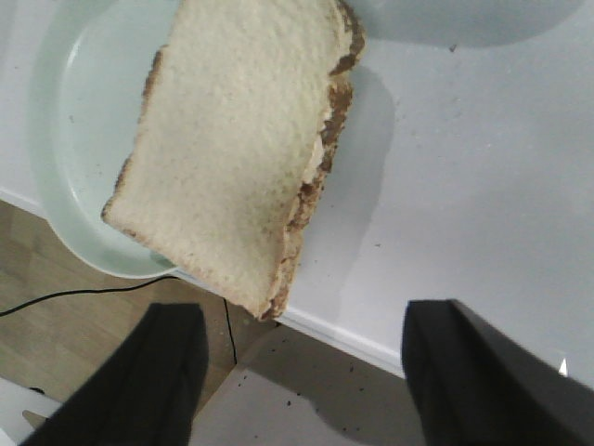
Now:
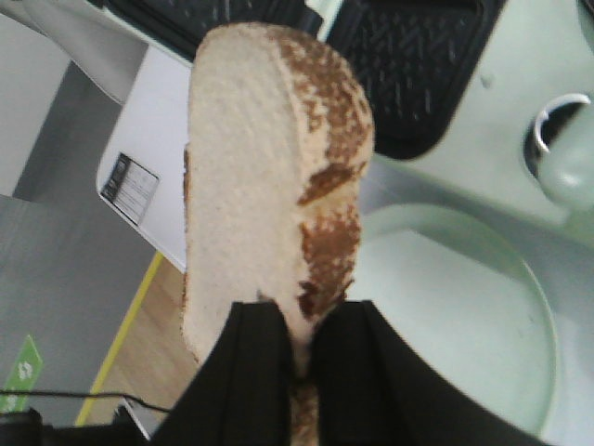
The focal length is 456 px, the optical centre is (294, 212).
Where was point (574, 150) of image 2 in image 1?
out of view
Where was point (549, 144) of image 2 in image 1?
out of view
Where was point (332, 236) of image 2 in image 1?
moved
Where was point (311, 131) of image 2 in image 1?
moved
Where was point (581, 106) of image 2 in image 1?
out of view
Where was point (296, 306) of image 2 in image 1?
moved
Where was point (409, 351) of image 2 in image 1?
on the gripper
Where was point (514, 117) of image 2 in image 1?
out of view
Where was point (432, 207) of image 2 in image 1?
out of view
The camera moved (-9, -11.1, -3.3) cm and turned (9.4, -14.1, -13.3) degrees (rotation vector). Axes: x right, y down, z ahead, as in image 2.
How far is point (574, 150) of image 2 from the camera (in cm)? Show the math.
In image 1: out of view, so can't triangulate
Estimated depth ≈ 20.5 cm
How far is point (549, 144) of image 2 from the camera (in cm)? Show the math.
In image 1: out of view, so can't triangulate
Estimated depth ≈ 23.1 cm
